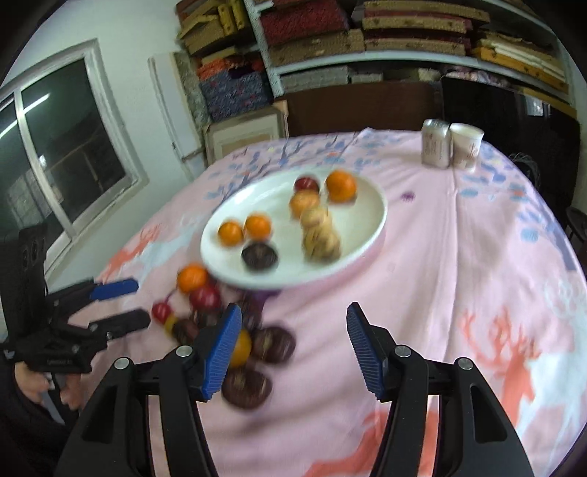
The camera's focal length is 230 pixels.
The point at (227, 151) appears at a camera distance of 138.4 cm.
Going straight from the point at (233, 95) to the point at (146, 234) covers 132.8 cm.
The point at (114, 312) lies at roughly 26.9 cm from the camera.
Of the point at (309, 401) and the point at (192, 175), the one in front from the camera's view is the point at (309, 401).
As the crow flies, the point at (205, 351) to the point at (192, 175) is 166.1 cm.
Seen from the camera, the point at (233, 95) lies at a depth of 126.2 cm.
